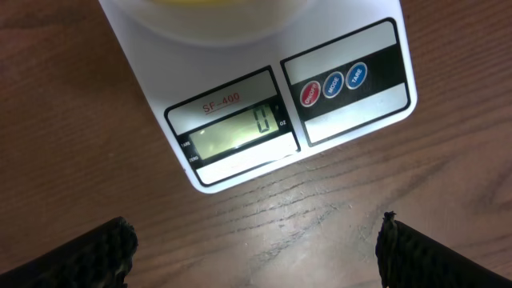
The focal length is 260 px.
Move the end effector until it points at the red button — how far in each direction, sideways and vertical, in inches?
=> 1.3 in right / 1.3 in up.
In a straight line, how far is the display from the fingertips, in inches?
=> 3.0 in.
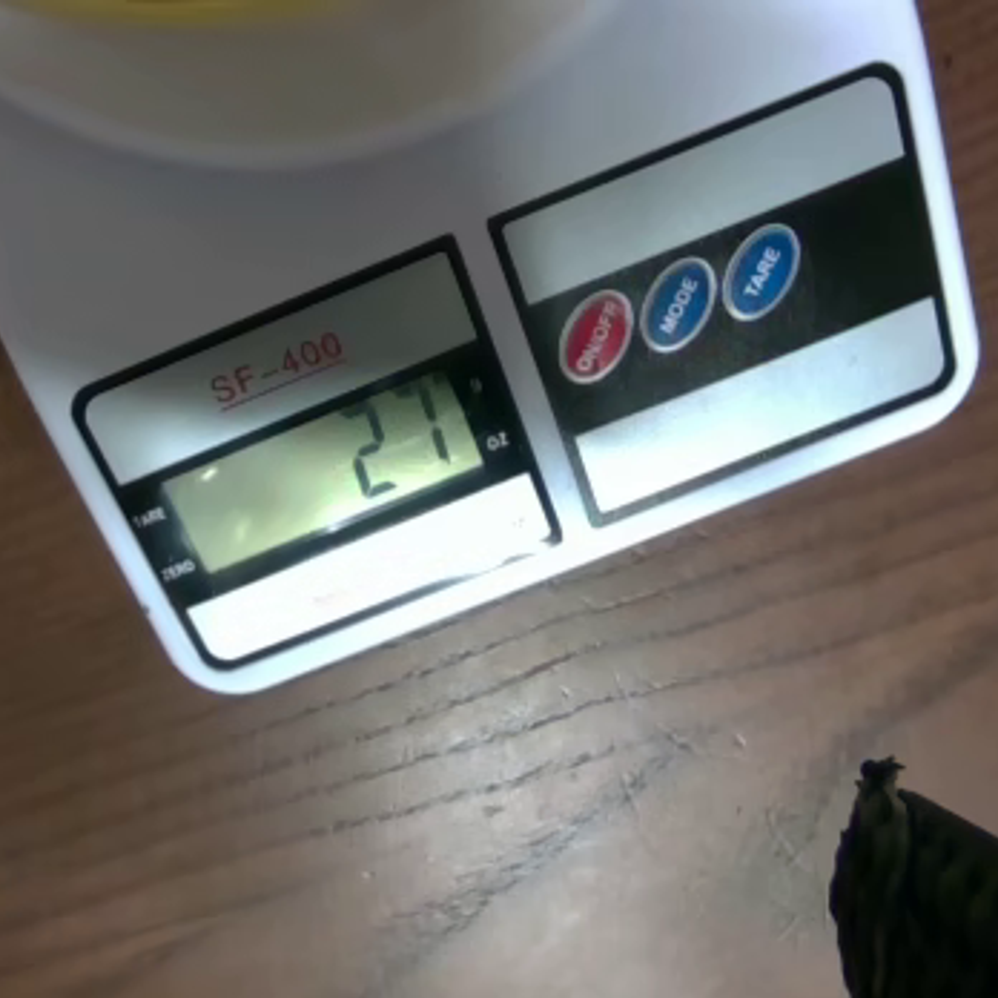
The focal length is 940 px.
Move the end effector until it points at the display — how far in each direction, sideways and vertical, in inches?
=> 0.1 in left / 0.6 in up.
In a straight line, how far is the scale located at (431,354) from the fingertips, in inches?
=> 3.3 in.
